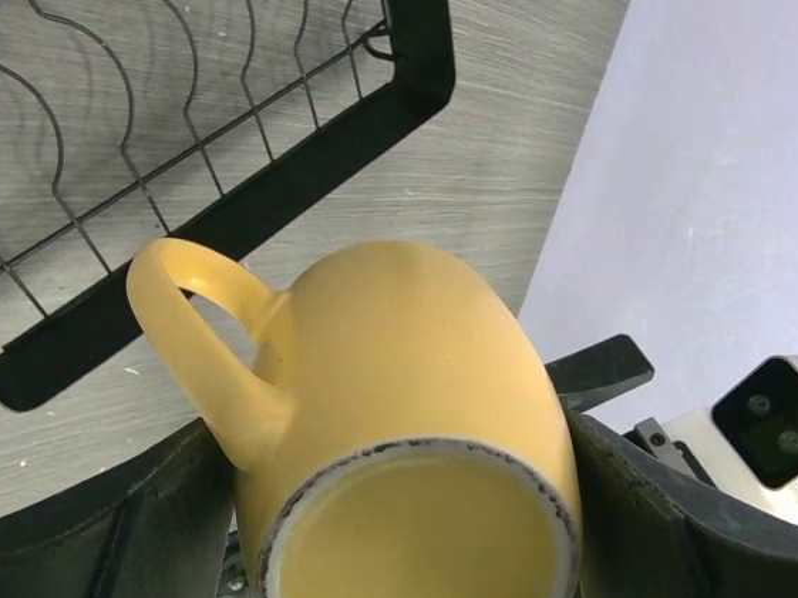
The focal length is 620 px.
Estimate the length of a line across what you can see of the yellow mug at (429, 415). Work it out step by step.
Physical size ≈ 6.4 cm
Edges: (236, 496), (544, 367)
Apparent size = √((544 − 236)² + (496 − 367)²) = 334 px
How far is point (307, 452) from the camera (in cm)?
9.8
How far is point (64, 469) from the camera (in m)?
0.370
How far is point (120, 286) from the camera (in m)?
0.299
